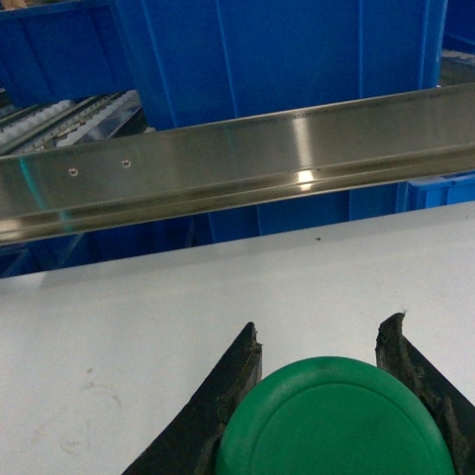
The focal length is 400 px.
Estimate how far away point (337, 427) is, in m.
0.07
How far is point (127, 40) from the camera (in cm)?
37.7
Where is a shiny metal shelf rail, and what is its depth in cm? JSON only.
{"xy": [469, 133], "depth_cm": 43.5}
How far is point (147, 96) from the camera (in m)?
0.41
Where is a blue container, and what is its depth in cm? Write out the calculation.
Pixel: (210, 61)
Edge pixels: (131, 64), (438, 64)
Size in the image = 438 - 131 = 307 px
Real size ≈ 31.6 cm
Depth = focal length × real size / size in the image = 400 × 31.6 / 307 = 41.2 cm
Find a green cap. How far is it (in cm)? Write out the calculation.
Pixel: (329, 416)
Edge pixels: (233, 416), (429, 416)
Size in the image = 429 - 233 = 196 px
Real size ≈ 3.4 cm
Depth = focal length × real size / size in the image = 400 × 3.4 / 196 = 6.9 cm
